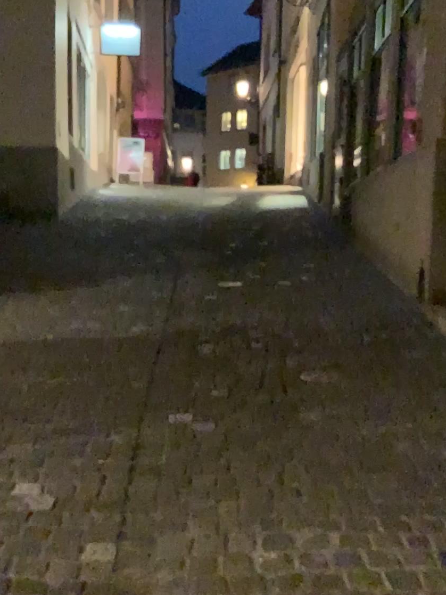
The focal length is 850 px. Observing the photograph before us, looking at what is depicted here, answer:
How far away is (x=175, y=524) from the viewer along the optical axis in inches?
103

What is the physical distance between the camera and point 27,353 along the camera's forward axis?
446 cm

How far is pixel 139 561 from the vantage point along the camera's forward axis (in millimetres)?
2402

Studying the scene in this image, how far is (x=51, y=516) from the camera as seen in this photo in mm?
2655

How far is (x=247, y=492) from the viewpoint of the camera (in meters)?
2.85

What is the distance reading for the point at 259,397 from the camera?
3.83 metres

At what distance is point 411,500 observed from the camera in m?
2.76

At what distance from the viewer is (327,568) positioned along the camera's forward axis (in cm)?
234

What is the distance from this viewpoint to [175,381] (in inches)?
160
